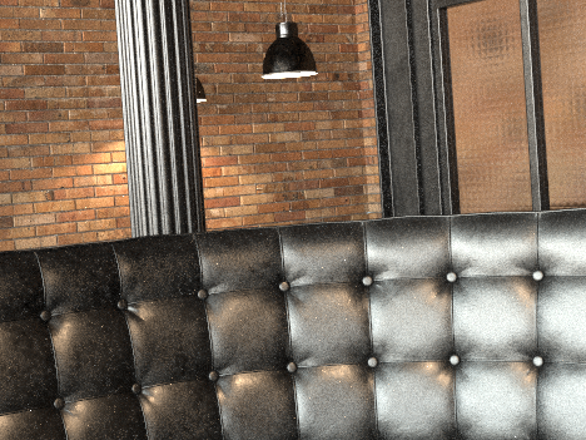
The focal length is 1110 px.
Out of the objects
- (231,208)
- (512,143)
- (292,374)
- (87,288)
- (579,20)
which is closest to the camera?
(87,288)

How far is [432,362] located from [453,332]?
0.25 ft

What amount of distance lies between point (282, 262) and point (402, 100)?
1082mm

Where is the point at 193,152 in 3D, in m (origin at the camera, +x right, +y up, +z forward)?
(-0.26, 0.18, 2.91)

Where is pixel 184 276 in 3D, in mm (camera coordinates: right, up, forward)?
(-230, -119, 2351)

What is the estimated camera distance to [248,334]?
7.76ft

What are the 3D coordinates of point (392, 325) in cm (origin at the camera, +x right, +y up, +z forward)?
(21, -22, 238)

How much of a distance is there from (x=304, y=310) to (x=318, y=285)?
0.06m

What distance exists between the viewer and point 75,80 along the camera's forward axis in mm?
7081

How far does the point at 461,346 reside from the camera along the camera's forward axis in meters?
2.35

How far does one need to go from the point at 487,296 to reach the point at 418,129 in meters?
1.02

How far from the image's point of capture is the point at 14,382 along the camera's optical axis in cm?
211

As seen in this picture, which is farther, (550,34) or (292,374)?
(550,34)

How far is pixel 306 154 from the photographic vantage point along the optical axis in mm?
8204

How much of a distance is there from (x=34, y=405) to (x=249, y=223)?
5.78 m

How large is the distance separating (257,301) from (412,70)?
3.72 ft

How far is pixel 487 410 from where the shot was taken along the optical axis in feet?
7.54

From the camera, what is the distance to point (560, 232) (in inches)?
89.6

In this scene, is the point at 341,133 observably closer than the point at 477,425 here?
No

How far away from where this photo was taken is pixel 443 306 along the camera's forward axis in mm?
2361

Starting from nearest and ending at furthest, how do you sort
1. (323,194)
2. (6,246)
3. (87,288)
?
(87,288), (6,246), (323,194)

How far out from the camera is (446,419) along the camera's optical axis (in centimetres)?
233

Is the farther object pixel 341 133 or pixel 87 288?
pixel 341 133
